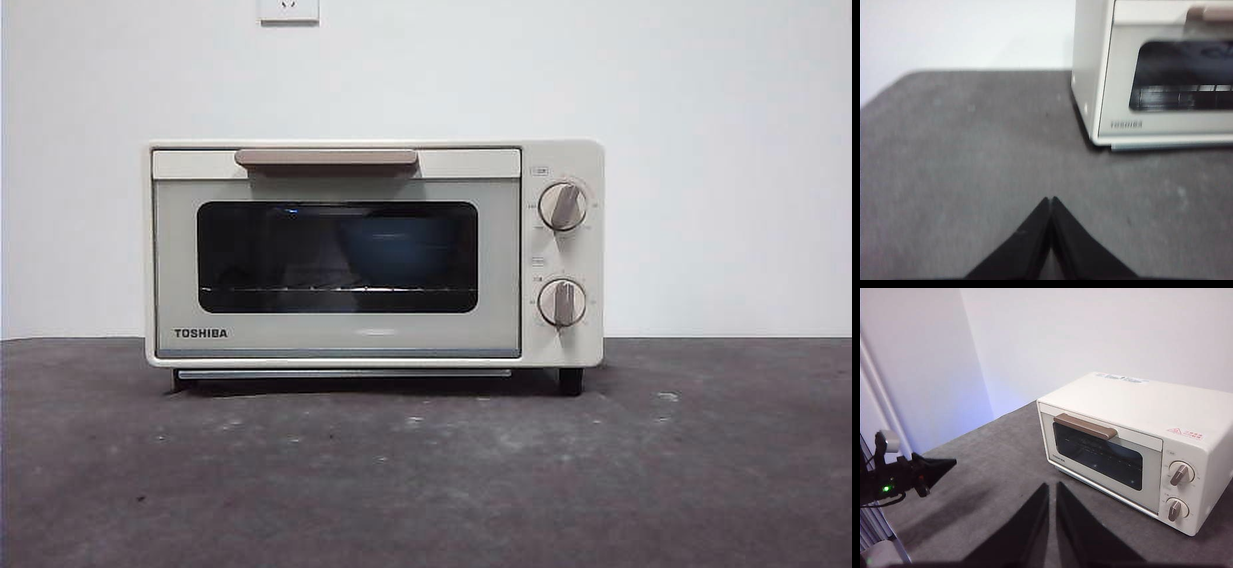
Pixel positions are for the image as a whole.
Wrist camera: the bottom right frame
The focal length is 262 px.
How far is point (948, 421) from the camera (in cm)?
149.0
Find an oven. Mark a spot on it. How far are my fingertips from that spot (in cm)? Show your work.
Where the fingertips would meet: at (1053, 490), depth ≈ 12.3 cm
Oven: at (1133, 444), depth ≈ 44.7 cm
Forward = object depth - fingertip depth = 44.7 - 12.3 = 32.4 cm
Right of the fingertips ≈ 13.9 cm
Down from the fingertips ≈ 0.1 cm
Distance = sqrt(forward^2 + right^2 + down^2) = sqrt(32.4^2 + 13.9^2 + 0.1^2) = 35.3 cm
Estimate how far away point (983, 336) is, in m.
1.287
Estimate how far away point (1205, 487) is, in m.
0.387
